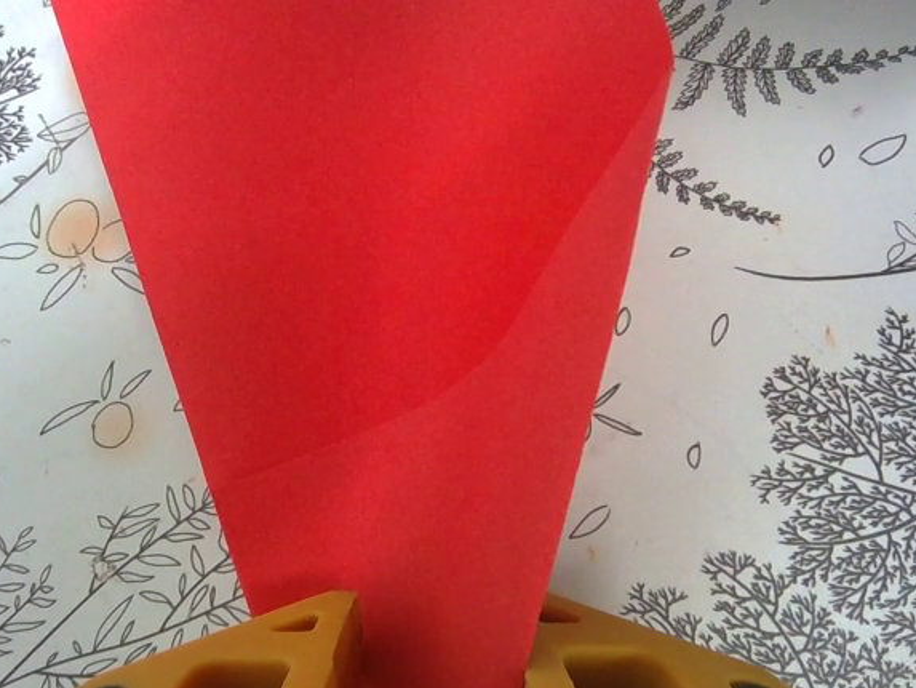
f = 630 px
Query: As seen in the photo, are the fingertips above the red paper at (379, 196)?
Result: no
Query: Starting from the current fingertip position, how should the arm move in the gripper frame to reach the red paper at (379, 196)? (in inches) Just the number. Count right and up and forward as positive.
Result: -0.3, 2.2, 1.6
